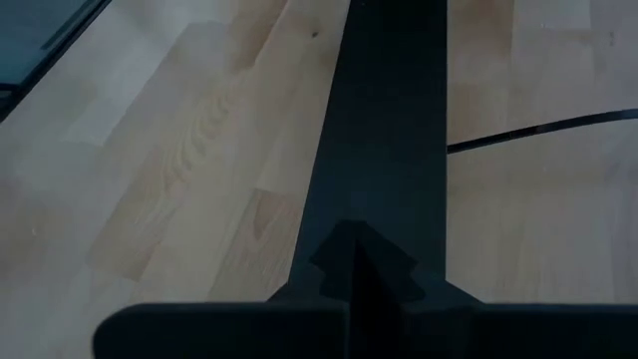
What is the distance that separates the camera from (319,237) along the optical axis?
11.2 cm

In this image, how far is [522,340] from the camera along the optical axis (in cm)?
3.6

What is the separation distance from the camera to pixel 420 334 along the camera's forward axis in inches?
1.96

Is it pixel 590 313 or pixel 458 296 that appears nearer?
pixel 590 313

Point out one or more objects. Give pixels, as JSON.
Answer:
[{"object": "thin black cord", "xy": [539, 130]}]

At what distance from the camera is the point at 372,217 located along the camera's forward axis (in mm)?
116

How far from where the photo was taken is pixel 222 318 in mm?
35

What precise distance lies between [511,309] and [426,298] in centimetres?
2.5

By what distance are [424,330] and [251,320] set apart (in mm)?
28

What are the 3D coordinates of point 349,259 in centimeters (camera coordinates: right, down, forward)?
(0.7, 1.9, 7.7)

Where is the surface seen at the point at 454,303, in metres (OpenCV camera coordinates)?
(0.023, 0.022, 0.056)

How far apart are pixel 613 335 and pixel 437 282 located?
0.032m

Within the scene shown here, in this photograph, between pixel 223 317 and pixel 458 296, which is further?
pixel 458 296

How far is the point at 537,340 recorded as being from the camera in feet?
0.118

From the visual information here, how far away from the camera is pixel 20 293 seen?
0.178 m

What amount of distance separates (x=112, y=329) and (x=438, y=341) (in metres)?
0.041

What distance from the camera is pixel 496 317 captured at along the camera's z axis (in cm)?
3.5
